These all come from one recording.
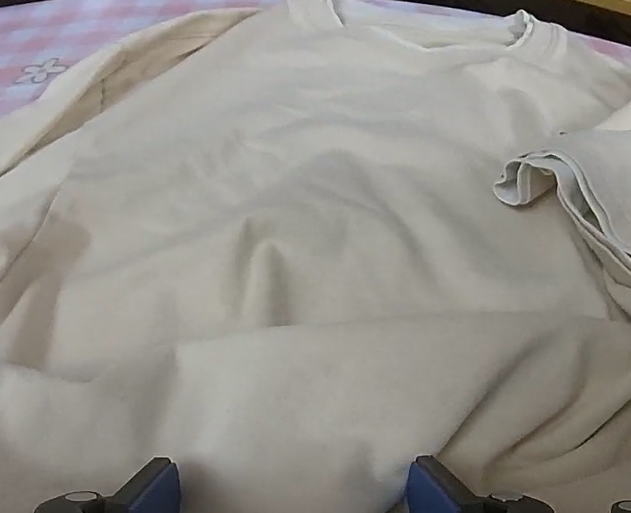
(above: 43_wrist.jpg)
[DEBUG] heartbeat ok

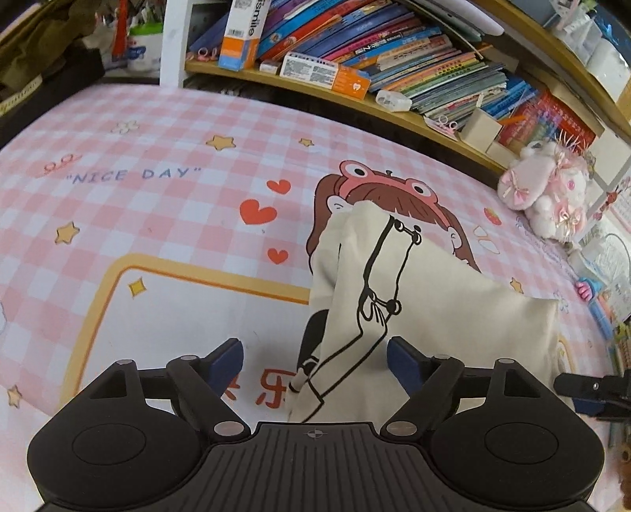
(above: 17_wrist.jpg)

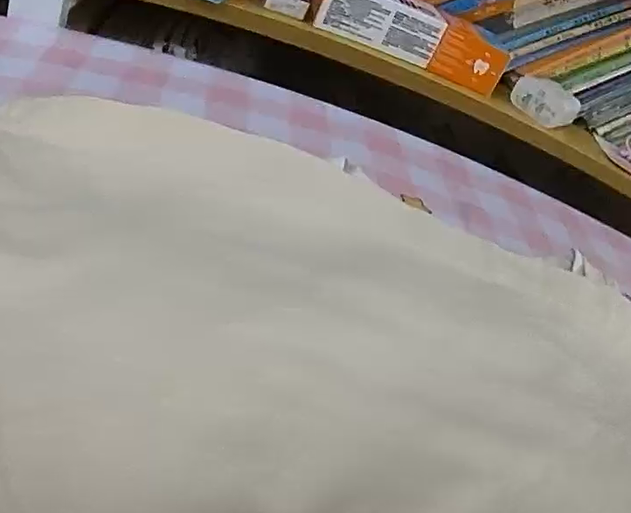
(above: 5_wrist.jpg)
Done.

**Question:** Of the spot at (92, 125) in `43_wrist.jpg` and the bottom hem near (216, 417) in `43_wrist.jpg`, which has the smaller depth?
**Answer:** The bottom hem near (216, 417) in `43_wrist.jpg`.

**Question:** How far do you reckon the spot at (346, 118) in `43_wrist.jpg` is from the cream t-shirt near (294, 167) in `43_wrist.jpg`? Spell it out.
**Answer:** Six centimetres.

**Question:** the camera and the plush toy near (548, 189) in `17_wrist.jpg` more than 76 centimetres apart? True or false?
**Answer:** False.

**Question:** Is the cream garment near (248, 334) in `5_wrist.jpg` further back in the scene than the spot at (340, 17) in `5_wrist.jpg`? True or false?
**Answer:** False.

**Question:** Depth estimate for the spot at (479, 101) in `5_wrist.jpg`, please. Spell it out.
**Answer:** Forty-seven centimetres.

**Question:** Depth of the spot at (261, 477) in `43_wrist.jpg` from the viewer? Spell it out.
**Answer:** Fourteen centimetres.

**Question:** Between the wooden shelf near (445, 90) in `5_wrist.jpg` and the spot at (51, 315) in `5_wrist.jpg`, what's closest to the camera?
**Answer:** The spot at (51, 315) in `5_wrist.jpg`.

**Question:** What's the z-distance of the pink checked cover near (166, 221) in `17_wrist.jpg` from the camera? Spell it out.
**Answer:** Twenty-two centimetres.

